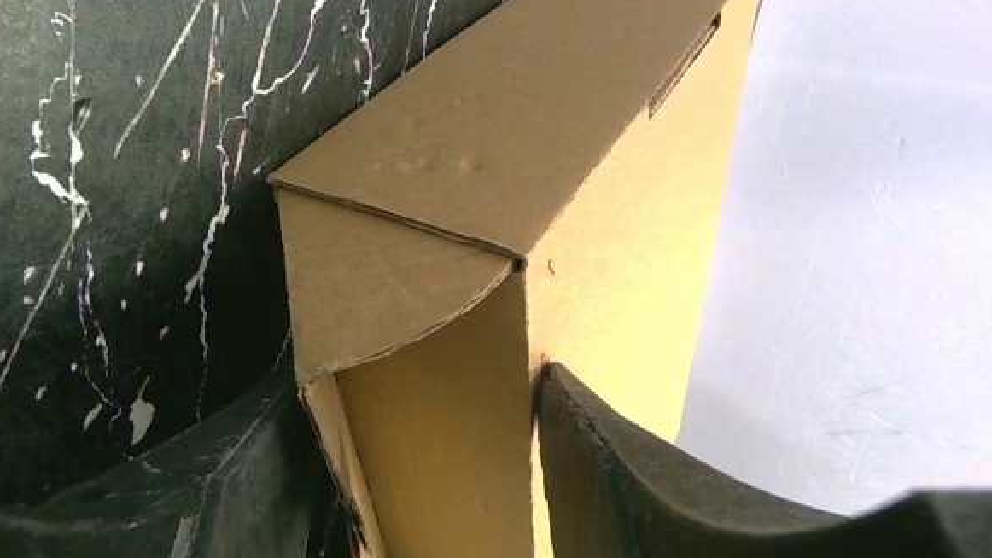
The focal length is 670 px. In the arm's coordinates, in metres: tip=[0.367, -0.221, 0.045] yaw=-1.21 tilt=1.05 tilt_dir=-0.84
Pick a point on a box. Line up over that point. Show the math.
Box: at (465, 490)
Going straight down, the gripper lands at: (306, 326)
Offset right in the image ≈ -0.006 m (measured in the arm's xy plane; from this camera angle, the point appears right of the landing spot)
Offset up in the image ≈ -0.024 m
Image right, in the arm's axes = (cos(yaw), sin(yaw)) = (cos(-1.21), sin(-1.21)) = (0.353, -0.936)
Image up, in the arm's axes = (-sin(yaw), cos(yaw)) = (0.936, 0.353)
Move = offset right · image right + offset up · image up = -0.006 · (0.353, -0.936) + (-0.024) · (0.936, 0.353) = (-0.025, -0.003) m
Goal = tip + move = (0.367, -0.221) + (-0.025, -0.003) = (0.342, -0.224) m
Distance to move = √((-0.025)² + (-0.003)²) = 0.025 m
Lined up before moving (within 0.02 m)? 0.025 ≥ 0.02, so no
